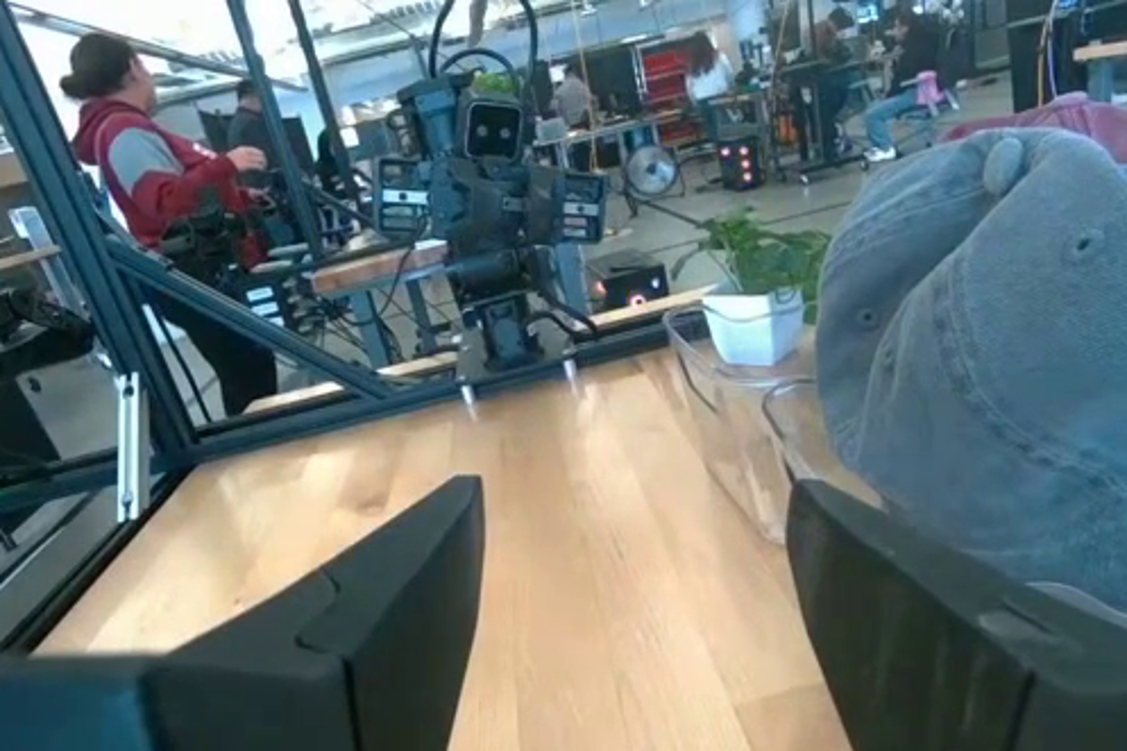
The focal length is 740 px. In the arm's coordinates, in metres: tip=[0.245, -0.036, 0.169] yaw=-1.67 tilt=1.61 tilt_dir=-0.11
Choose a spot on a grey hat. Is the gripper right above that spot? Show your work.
Grey hat: pixel (1057, 298)
Spot straight below the gripper: below the picture
Gap right in the picture ≈ 0.117 m
Gap up in the picture ≈ 0.091 m
Picture right, in the arm's axes = (cos(yaw), sin(yaw)) = (cos(-1.67), sin(-1.67)) = (-0.099, -0.995)
Picture up, in the arm's axes = (-sin(yaw), cos(yaw)) = (0.995, -0.099)
Move = gap right * picture right + gap up * picture up = 0.117 * (-0.099, -0.995) + 0.091 * (0.995, -0.099) = (0.079, -0.125) m
New position = tip + move = (0.245, -0.036) + (0.079, -0.125) = (0.324, -0.161) m
Distance to move = sqrt(0.079^2 + (-0.125)^2) = 0.148 m
Lined up (within 0.02 m)? 0.148 >= 0.02, so no
